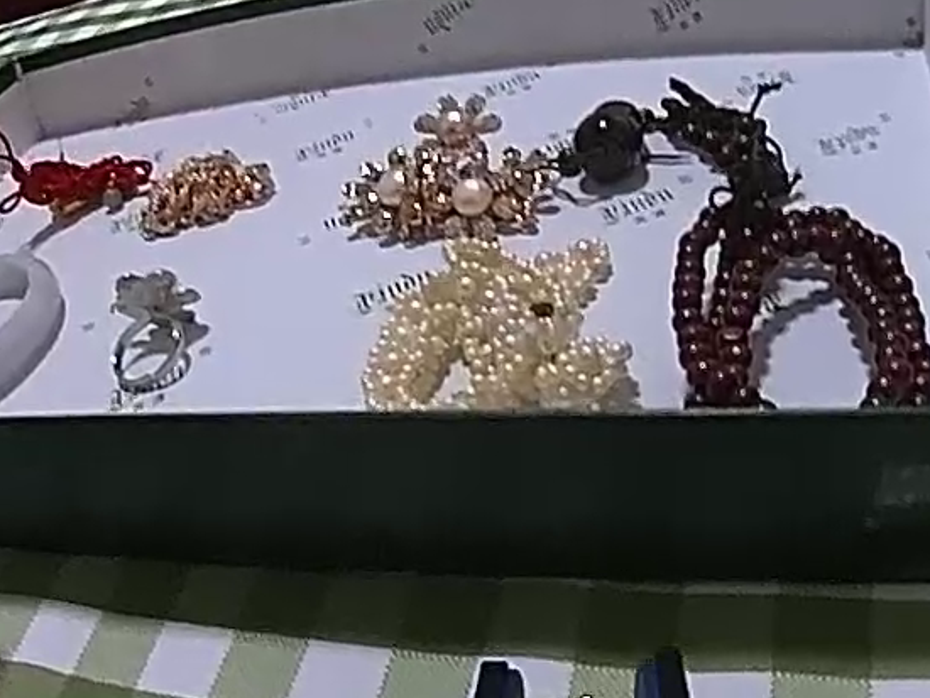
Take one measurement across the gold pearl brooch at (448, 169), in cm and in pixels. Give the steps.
Actual size ≈ 4.9 cm
Edge pixels: (356, 176), (555, 161)
Apparent size = √((555 - 356)² + (176 - 161)²) = 200 px
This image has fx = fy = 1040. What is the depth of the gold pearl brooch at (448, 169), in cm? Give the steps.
Distance = focal length · actual size / apparent size = 1040 · 4.9 / 200 = 25.5 cm
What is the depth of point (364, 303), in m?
0.227
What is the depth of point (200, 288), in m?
0.244
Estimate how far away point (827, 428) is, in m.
0.128
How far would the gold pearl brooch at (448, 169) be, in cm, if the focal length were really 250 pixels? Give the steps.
Distance = focal length · actual size / apparent size = 250 · 4.9 / 200 = 6.1 cm
